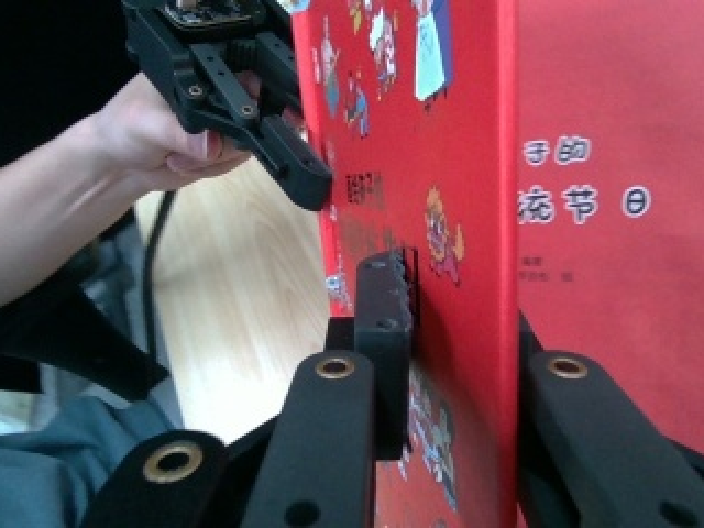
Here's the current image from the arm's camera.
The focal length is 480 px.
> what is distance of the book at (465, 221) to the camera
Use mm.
It's roughly 73 millimetres from the lens.
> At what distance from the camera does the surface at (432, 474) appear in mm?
I'd say 108 millimetres.
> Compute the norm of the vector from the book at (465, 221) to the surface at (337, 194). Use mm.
Around 135 millimetres, point to point.
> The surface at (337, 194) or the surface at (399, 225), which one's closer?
Pretty sure it's the surface at (399, 225).
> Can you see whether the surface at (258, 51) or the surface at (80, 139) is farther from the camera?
The farther one is the surface at (80, 139).
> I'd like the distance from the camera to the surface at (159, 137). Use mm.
The camera is 266 millimetres from the surface at (159, 137).
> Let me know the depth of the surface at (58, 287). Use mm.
About 458 millimetres from the camera.
